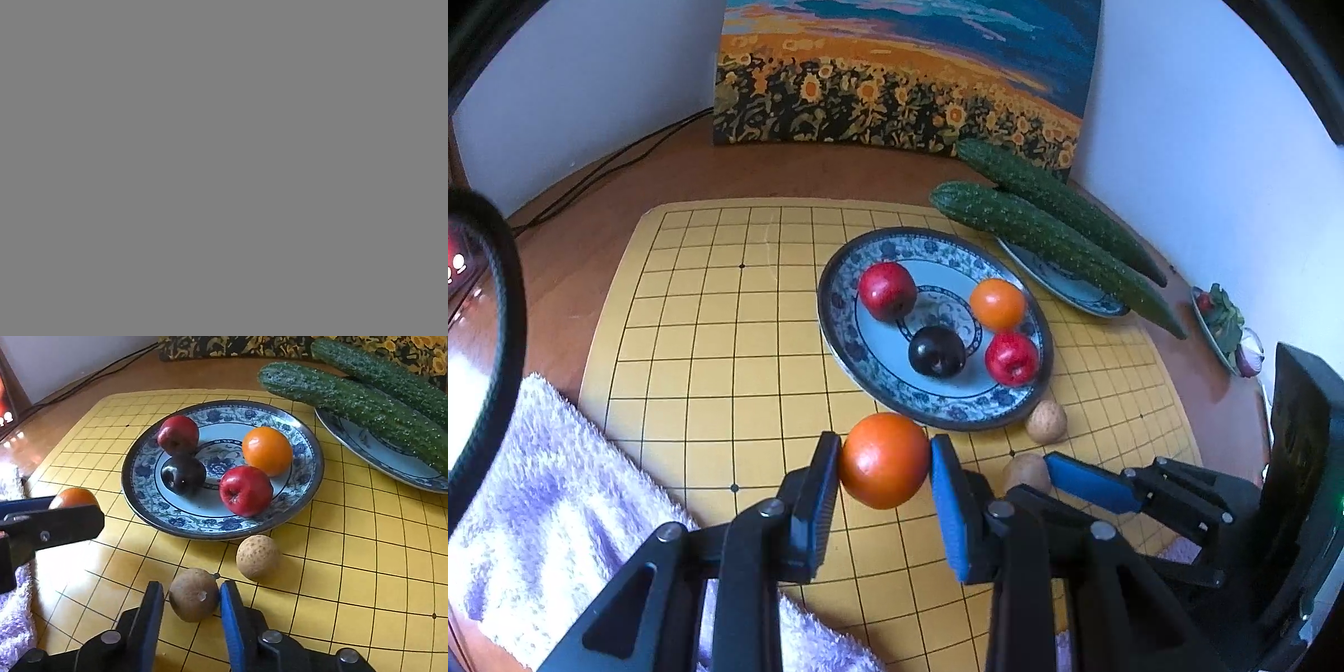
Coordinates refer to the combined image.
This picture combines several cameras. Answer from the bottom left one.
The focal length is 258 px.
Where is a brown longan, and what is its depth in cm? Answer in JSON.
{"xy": [193, 599], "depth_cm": 11.3}
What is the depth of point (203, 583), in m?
0.116
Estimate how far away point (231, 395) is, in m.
0.258
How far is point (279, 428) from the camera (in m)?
0.197
